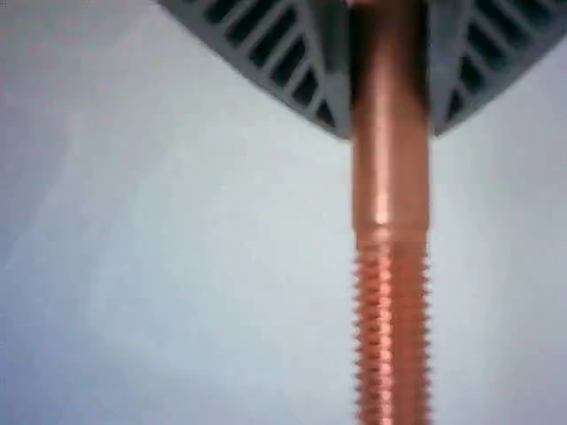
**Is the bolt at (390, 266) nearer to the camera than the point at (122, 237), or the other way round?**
Closer: the bolt at (390, 266)

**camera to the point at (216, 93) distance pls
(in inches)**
Looks like 6.1 in.

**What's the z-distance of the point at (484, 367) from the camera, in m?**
Estimated at 0.236 m.

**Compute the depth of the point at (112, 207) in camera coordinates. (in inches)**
6.7 in or so.

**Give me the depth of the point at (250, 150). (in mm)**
About 166 mm.

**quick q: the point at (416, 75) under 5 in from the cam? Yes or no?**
Yes

